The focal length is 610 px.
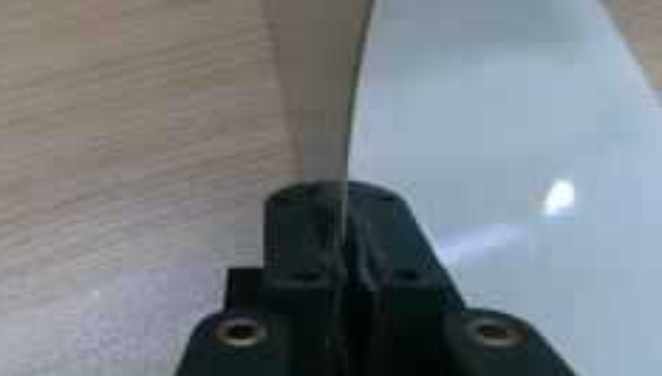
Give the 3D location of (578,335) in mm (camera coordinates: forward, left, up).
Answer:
(114, -44, -27)

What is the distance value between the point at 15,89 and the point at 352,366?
3.78 inches

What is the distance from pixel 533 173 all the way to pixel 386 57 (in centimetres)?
4.2

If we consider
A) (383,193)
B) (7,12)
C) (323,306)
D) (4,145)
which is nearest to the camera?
(323,306)

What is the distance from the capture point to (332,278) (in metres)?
0.082

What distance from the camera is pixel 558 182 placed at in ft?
0.436

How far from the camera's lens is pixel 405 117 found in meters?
0.137

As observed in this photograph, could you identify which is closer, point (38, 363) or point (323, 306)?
point (323, 306)

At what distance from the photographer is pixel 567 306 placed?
11.7 cm

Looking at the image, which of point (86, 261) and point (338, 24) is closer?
point (338, 24)

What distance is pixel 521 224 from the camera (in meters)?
0.126

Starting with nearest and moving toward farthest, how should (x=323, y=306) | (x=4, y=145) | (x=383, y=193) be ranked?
(x=323, y=306) → (x=383, y=193) → (x=4, y=145)

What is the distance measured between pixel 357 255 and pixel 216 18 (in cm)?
8.6

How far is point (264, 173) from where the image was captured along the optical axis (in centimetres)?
12.4

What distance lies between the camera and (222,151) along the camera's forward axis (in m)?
0.126

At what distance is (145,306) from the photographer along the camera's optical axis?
10.5 centimetres

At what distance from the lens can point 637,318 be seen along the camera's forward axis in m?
0.118

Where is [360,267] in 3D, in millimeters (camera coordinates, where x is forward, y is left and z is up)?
(82, -4, -11)

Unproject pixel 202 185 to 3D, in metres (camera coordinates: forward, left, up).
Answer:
(0.121, 0.026, 0.001)

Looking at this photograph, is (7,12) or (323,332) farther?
(7,12)

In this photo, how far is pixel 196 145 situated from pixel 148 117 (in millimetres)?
13

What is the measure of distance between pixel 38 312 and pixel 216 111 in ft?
0.180

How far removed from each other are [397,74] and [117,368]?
8.8cm
